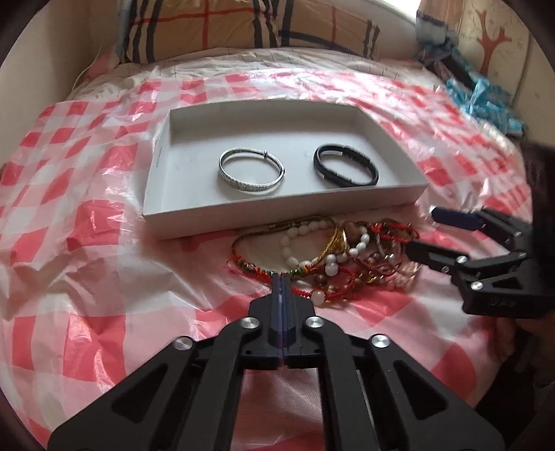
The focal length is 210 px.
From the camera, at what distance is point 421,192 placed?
0.682 ft

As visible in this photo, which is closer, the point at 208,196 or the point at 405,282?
the point at 405,282

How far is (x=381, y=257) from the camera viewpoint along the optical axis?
16.6 cm

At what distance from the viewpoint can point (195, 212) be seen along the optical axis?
0.478ft

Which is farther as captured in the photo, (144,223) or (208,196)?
(208,196)

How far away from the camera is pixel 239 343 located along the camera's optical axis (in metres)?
0.067

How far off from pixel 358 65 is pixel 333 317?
877 mm

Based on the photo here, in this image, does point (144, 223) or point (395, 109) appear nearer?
point (144, 223)

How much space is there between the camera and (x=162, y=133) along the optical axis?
0.661ft

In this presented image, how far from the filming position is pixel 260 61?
0.556 meters

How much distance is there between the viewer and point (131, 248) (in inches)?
5.51

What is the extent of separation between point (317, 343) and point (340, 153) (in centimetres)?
23.8

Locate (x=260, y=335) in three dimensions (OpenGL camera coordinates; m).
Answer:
(-0.006, -0.043, -0.076)

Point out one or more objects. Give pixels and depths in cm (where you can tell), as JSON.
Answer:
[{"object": "silver bangle", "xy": [252, 171]}, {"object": "red cord", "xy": [305, 293]}, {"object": "black braided band", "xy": [346, 166]}, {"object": "white box", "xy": [278, 216], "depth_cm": 17.6}]

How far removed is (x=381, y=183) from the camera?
237 millimetres

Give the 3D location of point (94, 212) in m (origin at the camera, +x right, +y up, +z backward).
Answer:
(-0.164, 0.012, -0.141)

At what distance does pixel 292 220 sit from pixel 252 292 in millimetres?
75

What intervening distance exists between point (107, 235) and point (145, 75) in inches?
24.20
